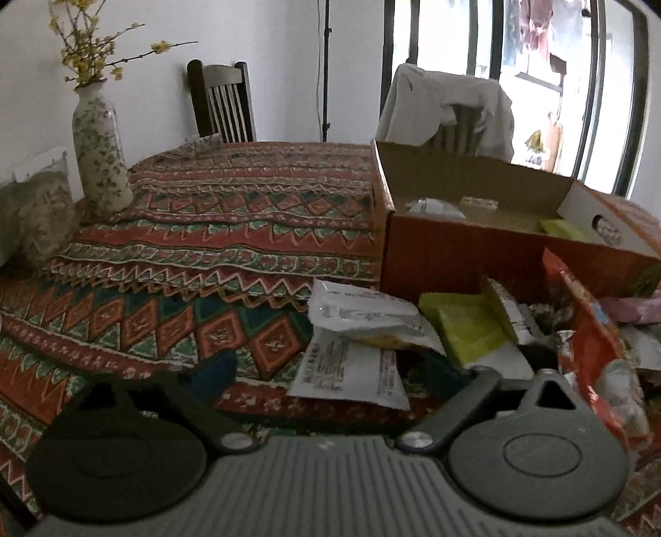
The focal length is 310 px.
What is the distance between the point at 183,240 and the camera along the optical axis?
29.4 centimetres

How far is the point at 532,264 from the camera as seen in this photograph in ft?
0.614

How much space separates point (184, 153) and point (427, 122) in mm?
899

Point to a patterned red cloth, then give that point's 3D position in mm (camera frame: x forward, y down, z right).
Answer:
(206,256), at (269, -18, -112)

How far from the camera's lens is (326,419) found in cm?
14.9

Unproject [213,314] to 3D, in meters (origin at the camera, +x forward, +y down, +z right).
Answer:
(0.208, 0.027, -0.082)

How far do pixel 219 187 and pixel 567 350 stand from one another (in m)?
0.434

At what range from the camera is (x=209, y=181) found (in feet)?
1.417

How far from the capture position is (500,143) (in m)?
0.996

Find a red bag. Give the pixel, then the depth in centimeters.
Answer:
[587,343], 11.9 centimeters

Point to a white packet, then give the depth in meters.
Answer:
[351, 367], 0.159 meters

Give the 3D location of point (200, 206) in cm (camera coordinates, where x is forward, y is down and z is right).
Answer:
(35.6, -8.6, -15.9)

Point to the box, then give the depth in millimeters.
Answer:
(474, 256), 189 millimeters

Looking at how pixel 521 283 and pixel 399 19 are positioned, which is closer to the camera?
pixel 521 283

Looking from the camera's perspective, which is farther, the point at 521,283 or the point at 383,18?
the point at 383,18

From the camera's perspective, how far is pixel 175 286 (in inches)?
9.06

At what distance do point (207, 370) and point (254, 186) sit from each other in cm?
34.5

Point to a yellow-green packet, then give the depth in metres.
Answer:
[467,330], 0.172 metres

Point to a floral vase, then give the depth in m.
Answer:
[101,165], 0.308 m

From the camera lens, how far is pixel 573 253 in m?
0.176

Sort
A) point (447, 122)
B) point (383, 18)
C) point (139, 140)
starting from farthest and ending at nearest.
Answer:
point (383, 18), point (447, 122), point (139, 140)

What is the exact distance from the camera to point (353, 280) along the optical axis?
0.245m

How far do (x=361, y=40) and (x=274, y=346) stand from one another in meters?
1.947
